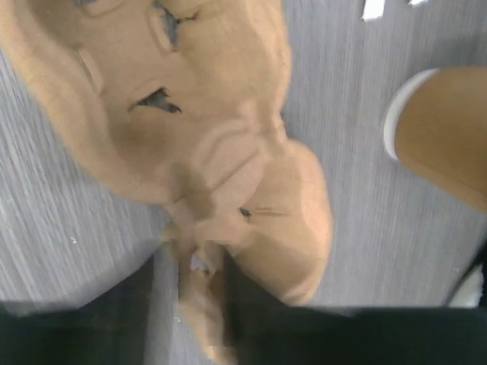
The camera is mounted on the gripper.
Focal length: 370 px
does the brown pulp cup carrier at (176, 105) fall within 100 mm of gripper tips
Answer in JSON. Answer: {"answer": true}
